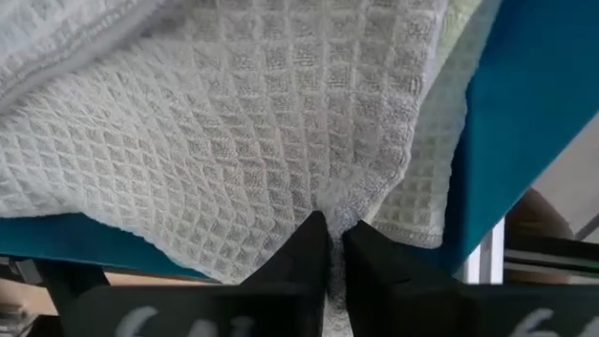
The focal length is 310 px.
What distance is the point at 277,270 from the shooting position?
64 mm

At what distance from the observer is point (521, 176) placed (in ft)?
0.378

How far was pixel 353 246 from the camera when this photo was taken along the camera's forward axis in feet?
0.260

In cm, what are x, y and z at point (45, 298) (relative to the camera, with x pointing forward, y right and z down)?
(26.2, -21.8, 11.1)

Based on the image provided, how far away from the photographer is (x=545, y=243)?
229 mm

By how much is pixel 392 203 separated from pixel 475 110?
55 millimetres

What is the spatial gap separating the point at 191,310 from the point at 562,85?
0.130 m

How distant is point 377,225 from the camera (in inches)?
5.81

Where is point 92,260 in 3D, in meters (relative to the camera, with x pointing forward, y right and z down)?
(0.138, -0.094, 0.041)

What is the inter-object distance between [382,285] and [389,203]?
90 millimetres

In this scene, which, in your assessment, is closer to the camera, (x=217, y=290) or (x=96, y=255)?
(x=217, y=290)

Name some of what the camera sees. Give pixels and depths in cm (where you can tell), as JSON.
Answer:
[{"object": "teal bin", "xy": [526, 110], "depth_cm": 11.4}, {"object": "pale grey-blue towel", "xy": [231, 138]}]

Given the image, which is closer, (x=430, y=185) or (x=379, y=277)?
(x=379, y=277)

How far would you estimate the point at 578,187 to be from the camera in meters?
1.168

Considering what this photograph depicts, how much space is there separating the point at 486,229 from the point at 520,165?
1.21 inches

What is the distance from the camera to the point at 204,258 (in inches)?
5.55

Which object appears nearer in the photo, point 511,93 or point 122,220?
point 511,93

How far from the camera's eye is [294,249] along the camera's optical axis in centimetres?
7.4
